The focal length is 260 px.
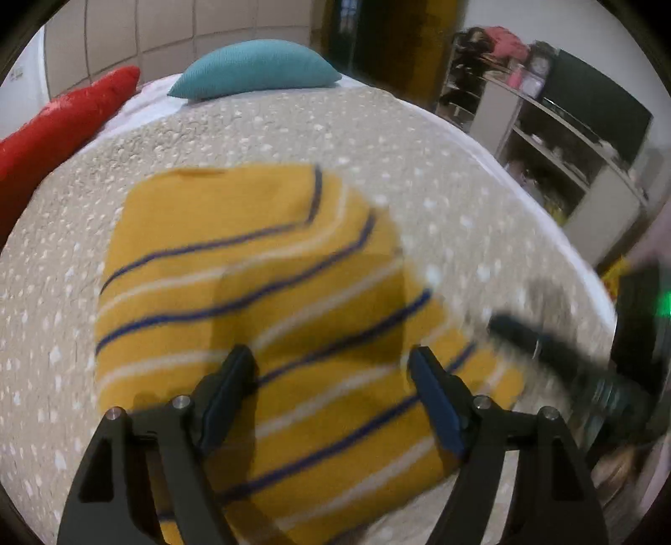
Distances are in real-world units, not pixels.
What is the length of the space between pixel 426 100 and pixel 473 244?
242.6 centimetres

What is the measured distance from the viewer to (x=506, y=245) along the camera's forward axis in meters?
0.261

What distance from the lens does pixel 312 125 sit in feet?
1.183

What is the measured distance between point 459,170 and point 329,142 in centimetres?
20.2

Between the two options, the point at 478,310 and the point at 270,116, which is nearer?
the point at 478,310

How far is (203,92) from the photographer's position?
434 mm

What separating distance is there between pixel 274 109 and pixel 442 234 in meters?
0.362

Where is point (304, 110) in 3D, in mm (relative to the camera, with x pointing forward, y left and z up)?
(389, 52, 303)

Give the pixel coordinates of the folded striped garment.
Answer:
(252, 294)

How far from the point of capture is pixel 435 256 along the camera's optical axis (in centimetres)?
23.8

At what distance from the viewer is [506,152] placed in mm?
1233

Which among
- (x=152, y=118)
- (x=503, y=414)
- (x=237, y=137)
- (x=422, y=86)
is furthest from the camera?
(x=422, y=86)

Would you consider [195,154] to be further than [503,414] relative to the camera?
Yes

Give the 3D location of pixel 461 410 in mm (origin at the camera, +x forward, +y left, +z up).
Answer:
(70, -42, -43)

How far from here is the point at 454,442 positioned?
2.48 inches

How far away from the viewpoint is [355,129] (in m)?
0.370

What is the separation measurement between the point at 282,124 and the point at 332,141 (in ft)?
0.305

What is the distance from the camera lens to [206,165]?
10.82 inches
